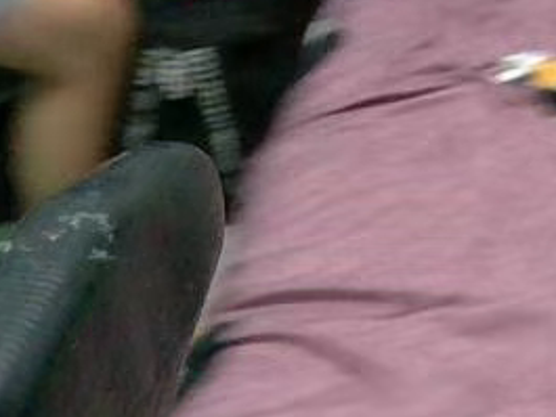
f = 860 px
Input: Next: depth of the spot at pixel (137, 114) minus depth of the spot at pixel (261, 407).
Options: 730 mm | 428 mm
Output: 730 mm
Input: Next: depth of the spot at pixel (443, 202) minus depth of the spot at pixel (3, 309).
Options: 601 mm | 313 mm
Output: 601 mm
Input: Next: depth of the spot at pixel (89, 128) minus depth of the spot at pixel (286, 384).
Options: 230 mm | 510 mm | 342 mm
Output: 510 mm
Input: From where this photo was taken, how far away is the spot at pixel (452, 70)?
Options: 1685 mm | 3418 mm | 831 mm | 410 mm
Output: 831 mm
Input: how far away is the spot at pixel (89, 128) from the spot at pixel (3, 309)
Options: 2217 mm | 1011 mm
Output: 1011 mm
